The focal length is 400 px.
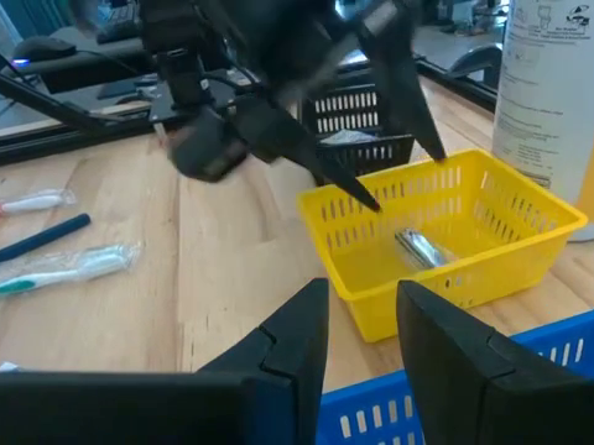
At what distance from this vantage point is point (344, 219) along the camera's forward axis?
30.5 centimetres

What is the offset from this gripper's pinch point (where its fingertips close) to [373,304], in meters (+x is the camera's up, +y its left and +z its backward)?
(-0.025, -0.020, -0.103)

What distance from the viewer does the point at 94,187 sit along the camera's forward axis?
1.602ft

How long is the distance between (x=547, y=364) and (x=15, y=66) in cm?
101.7

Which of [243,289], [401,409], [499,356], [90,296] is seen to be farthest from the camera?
[90,296]

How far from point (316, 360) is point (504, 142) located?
26.6cm

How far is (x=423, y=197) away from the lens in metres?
0.312

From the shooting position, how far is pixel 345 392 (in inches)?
6.27

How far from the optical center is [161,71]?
580 mm

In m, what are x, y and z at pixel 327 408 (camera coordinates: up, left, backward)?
(-0.074, -0.012, -0.157)

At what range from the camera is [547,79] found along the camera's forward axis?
0.233 m

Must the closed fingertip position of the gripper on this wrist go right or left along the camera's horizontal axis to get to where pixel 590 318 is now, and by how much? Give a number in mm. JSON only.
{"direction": "right", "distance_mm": 109}

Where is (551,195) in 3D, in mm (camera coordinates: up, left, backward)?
(17, -160, -239)

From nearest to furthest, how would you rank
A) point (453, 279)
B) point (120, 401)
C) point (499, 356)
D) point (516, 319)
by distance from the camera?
point (120, 401)
point (499, 356)
point (453, 279)
point (516, 319)

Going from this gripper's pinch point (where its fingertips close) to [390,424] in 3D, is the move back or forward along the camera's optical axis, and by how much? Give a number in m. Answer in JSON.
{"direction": "forward", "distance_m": 0.059}

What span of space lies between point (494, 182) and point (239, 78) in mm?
497

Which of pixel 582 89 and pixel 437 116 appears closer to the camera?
pixel 582 89

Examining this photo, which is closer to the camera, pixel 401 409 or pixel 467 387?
pixel 467 387

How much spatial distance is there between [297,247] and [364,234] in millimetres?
57

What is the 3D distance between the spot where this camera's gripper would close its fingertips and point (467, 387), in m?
0.046

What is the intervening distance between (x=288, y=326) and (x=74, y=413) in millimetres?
43

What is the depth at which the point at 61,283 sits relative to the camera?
348 mm

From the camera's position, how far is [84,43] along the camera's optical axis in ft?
2.990

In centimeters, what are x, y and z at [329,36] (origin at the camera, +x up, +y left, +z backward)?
(9.6, -1.7, -20.7)

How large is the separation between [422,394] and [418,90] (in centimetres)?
17.1

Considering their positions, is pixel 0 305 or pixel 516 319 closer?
pixel 516 319

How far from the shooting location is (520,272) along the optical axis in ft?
0.760
